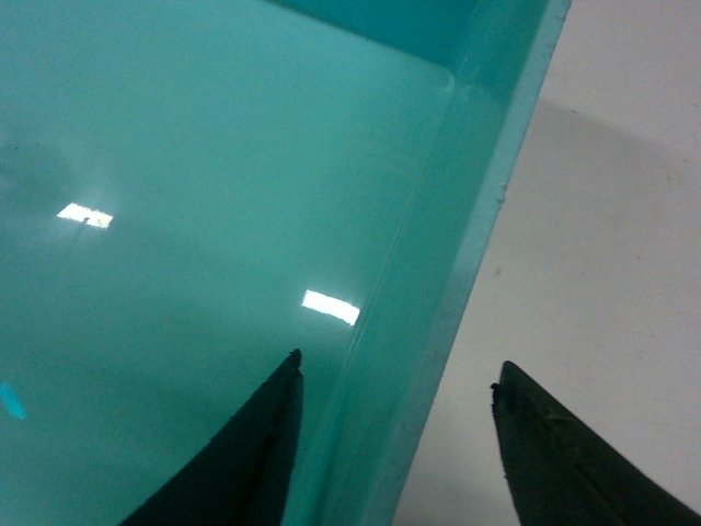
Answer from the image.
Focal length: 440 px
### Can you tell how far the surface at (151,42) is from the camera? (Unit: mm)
179 millimeters

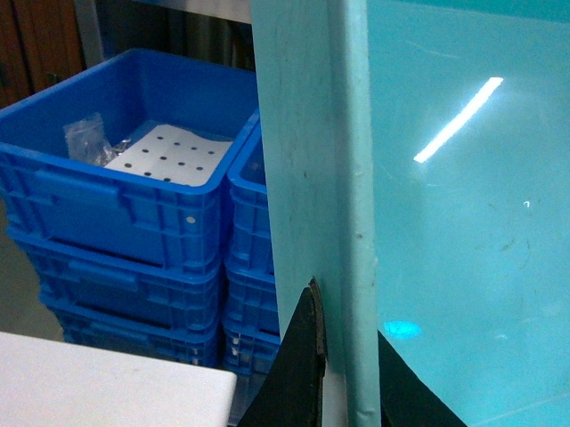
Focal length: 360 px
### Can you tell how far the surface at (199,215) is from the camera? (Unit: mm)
431 millimeters

